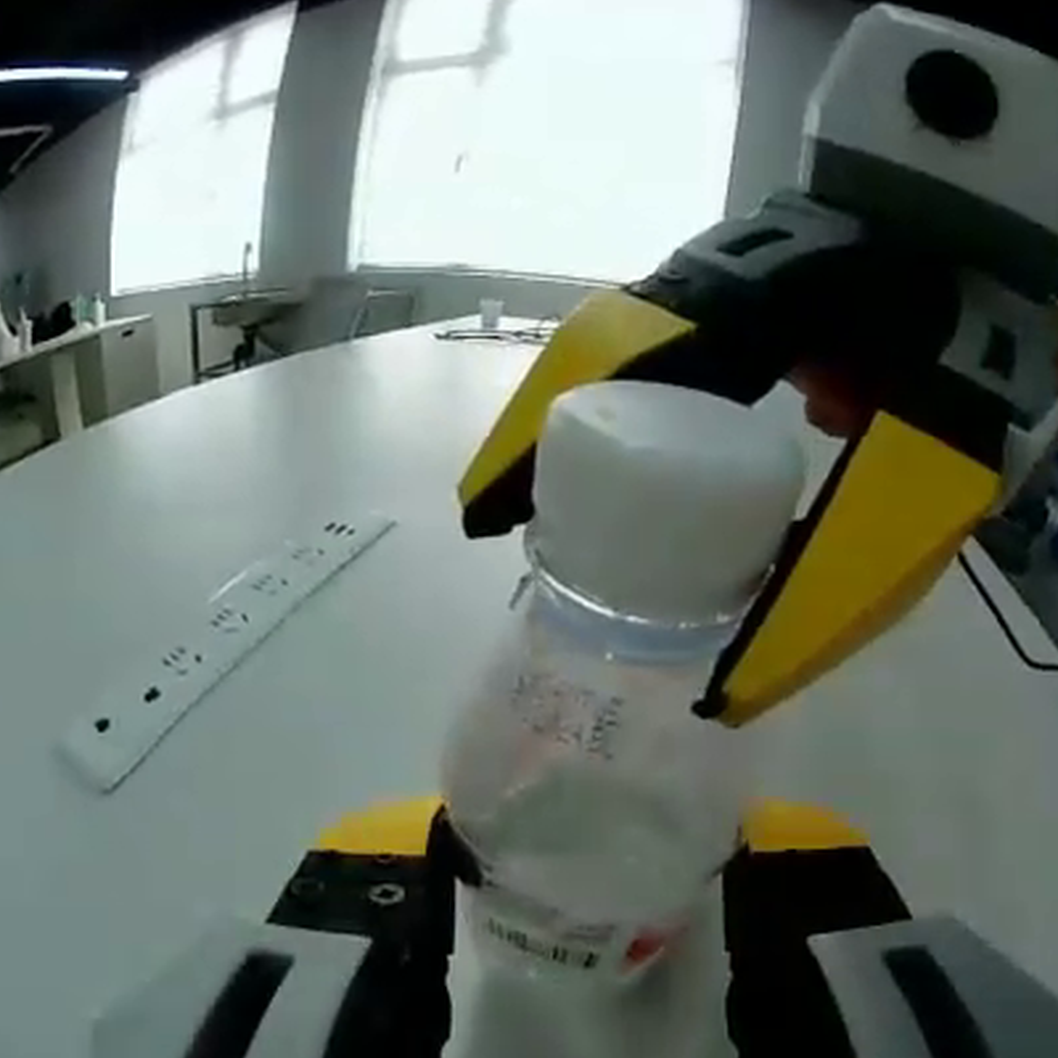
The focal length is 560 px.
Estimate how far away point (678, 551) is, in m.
0.065
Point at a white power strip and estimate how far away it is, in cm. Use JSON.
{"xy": [130, 702], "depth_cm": 20.3}
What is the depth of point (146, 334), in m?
2.190
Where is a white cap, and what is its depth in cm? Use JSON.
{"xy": [665, 485], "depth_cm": 6.2}
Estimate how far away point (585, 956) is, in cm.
9.0
